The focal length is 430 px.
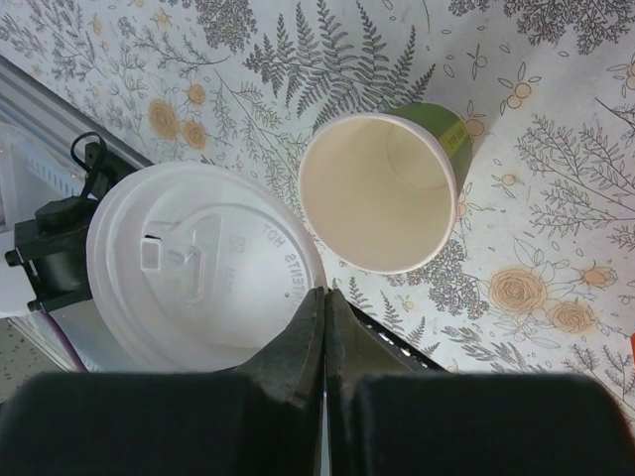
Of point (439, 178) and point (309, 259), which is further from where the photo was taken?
point (439, 178)

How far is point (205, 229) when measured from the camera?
0.163 m

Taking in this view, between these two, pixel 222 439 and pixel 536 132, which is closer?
pixel 222 439

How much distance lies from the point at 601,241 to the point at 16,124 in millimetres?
660

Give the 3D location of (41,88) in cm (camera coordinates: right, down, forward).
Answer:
(-32.2, -17.4, 50.6)

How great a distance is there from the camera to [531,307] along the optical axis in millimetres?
322

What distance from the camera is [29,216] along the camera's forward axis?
649mm

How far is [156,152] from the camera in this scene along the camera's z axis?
45.4cm

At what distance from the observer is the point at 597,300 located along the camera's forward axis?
11.64 inches

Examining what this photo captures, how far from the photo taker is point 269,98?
0.358 m

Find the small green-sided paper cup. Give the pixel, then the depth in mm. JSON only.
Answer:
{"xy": [386, 193], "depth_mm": 310}

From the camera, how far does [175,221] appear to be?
164 millimetres

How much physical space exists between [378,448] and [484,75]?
288 millimetres

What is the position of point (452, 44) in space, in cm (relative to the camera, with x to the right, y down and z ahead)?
(8.7, -12.5, 27.4)

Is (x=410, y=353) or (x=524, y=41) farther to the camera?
(x=410, y=353)

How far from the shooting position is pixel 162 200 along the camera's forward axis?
160mm

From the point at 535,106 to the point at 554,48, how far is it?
0.034 metres

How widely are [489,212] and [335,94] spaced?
0.145 metres
